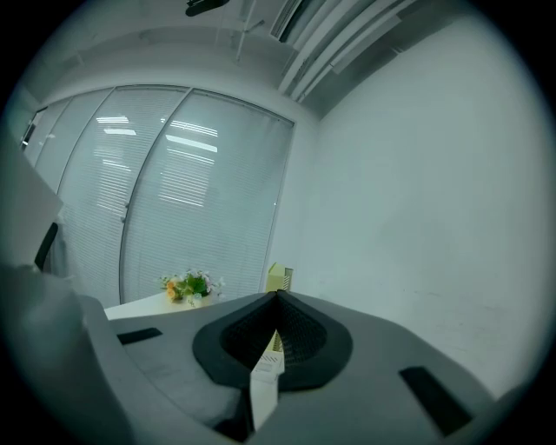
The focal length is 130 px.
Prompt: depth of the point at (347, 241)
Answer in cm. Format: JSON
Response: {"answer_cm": 68.4}

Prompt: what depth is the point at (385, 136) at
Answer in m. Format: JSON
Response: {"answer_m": 0.574}

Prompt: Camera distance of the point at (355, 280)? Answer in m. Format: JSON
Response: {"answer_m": 0.569}

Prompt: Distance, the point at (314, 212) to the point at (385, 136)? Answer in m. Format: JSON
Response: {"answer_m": 0.725}

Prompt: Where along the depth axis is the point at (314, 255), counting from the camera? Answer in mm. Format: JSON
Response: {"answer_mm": 890}

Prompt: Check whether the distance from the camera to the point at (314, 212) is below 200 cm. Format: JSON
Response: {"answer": true}

